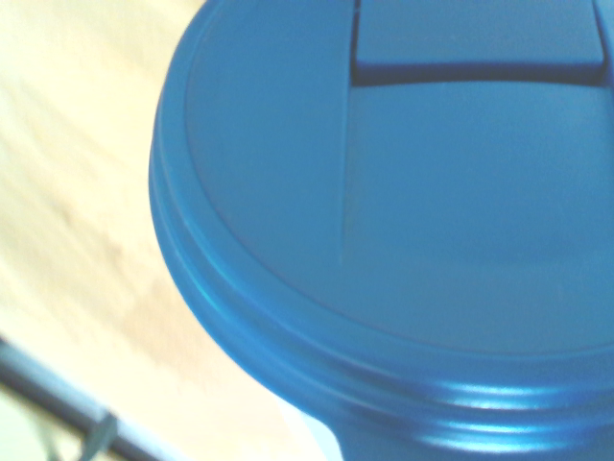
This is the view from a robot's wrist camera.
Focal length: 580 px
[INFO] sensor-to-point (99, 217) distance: 38.1 centimeters
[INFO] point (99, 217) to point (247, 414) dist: 16.3 centimeters
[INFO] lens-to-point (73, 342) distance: 39.0 centimeters
